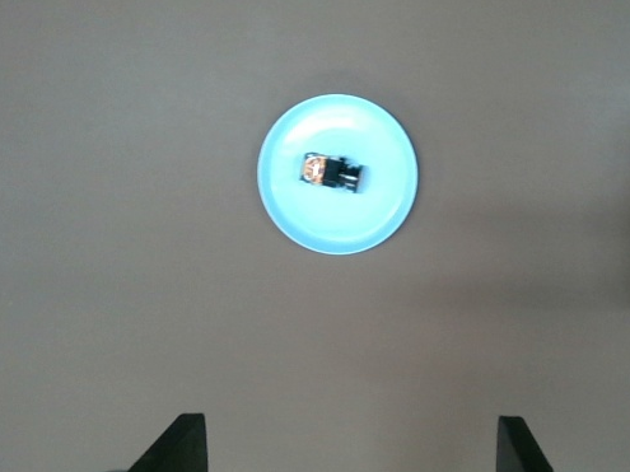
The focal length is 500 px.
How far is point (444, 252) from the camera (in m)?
0.609
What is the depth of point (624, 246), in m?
0.601
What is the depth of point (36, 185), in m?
0.603
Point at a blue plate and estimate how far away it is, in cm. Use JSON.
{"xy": [332, 220], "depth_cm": 59.8}
